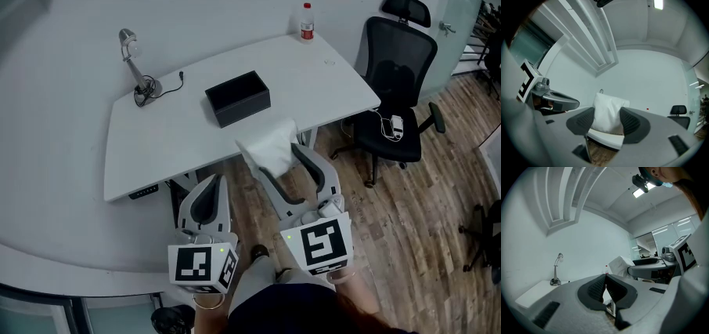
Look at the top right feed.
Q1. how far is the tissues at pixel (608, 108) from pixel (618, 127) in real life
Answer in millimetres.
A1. About 58 mm, straight-line.

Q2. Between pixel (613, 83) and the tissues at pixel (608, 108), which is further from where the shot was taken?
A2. Pixel (613, 83) is further.

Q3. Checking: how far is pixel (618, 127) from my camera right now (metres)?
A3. It's roughly 0.098 m from the lens.

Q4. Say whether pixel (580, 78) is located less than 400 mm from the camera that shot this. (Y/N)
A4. N

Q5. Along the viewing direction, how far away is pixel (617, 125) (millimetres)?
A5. The depth is 98 mm.

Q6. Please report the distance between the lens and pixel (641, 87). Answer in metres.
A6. Somewhere near 0.768 m.

